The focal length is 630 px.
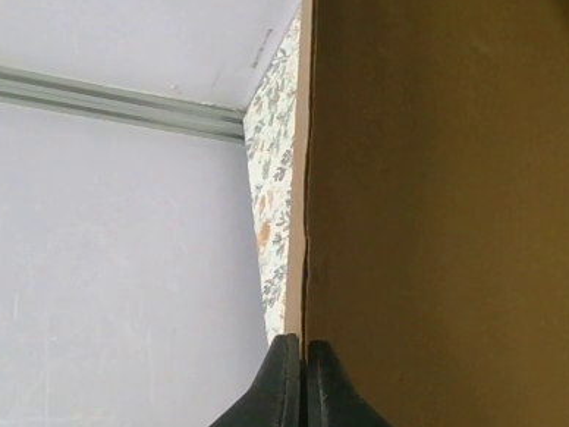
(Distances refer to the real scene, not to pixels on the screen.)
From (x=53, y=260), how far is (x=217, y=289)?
18.1 cm

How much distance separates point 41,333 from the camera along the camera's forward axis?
0.635 m

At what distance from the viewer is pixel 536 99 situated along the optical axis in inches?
8.92

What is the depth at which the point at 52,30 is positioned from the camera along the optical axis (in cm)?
73.4

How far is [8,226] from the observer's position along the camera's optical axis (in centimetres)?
68.5

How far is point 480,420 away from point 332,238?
0.255ft

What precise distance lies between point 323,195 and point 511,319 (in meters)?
0.079

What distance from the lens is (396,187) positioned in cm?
20.1

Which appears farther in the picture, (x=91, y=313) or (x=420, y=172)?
(x=91, y=313)

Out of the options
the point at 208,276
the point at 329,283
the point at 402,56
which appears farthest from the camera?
the point at 208,276

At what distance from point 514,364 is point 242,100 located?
69.1 centimetres

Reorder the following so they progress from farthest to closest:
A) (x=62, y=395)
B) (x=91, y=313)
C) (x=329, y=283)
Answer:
(x=91, y=313) → (x=62, y=395) → (x=329, y=283)

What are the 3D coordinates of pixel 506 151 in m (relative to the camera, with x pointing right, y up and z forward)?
(0.078, 0.021, 0.218)

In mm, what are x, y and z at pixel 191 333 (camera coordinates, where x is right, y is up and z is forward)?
(-102, -134, 695)

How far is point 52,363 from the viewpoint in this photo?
0.622 m

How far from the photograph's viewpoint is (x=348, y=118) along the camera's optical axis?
19.9 cm

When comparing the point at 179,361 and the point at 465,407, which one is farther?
the point at 179,361

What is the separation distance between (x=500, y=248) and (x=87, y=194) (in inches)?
24.07

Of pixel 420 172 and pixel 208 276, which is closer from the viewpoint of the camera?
pixel 420 172

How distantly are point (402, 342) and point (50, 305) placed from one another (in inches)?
21.36

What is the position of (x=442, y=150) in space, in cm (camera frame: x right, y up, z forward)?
(5.3, 2.1, 21.0)

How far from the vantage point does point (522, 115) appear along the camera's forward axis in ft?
0.733

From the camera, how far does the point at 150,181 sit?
0.787 m
